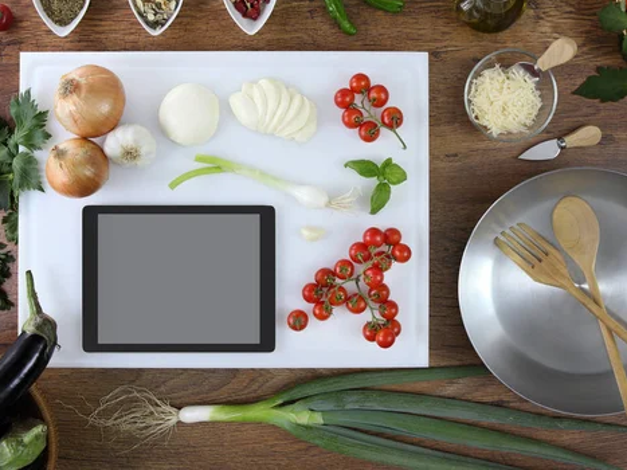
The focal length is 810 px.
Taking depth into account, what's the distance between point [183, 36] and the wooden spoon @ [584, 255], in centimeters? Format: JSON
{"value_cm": 56.3}

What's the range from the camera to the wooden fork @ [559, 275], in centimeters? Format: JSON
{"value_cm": 98.1}

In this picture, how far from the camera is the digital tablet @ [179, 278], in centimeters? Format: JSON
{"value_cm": 98.4}

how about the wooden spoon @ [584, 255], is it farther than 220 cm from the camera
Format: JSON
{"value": false}

